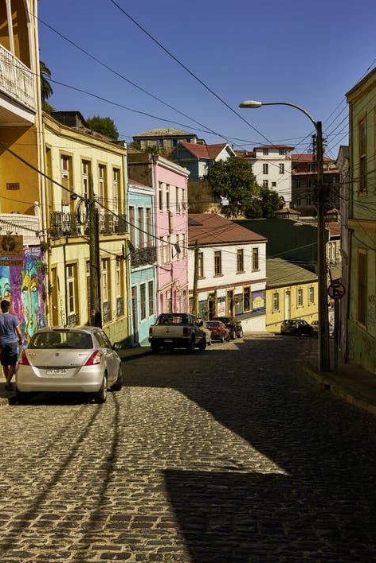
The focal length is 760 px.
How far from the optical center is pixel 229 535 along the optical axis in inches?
237

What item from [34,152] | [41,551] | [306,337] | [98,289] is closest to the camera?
[41,551]

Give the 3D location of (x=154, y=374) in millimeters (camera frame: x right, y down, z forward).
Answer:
(-947, 2597, 21153)

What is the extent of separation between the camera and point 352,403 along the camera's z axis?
15.1m

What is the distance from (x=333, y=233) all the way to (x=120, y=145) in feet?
147

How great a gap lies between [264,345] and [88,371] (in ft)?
82.1

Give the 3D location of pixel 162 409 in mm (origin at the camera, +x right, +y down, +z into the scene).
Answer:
(-439, 2252, 13222)

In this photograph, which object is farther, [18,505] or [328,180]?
[328,180]

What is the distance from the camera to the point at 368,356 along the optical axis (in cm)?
2141

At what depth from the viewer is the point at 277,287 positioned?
6130 centimetres

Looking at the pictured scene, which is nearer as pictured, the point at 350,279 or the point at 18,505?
the point at 18,505

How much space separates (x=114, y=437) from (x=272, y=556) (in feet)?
16.6

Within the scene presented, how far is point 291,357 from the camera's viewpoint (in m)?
28.8

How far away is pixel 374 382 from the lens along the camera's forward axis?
1767cm

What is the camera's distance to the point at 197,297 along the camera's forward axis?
47.9 m

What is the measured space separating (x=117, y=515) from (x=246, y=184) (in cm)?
7175

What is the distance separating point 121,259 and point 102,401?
778 inches

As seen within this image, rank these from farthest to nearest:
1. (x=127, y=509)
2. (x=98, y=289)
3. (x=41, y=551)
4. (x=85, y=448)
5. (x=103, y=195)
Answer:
(x=103, y=195) → (x=98, y=289) → (x=85, y=448) → (x=127, y=509) → (x=41, y=551)

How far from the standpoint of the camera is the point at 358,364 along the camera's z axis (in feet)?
75.8

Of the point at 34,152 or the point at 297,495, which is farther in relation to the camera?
the point at 34,152

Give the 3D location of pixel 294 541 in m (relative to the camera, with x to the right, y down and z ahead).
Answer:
(0.83, 2.03, 5.87)

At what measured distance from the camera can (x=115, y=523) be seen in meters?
6.22

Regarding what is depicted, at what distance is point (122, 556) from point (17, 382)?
8.20 metres
